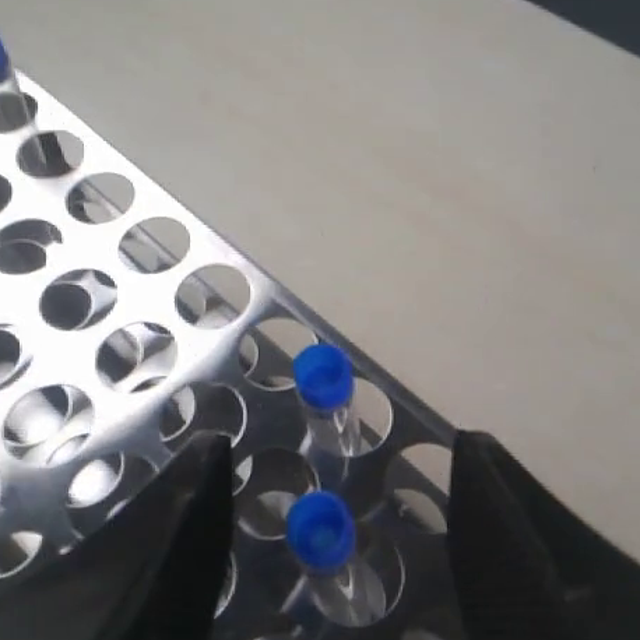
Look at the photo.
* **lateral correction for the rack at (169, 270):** left
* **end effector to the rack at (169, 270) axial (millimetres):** 90
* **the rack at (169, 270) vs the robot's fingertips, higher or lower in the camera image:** higher
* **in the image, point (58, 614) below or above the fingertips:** below
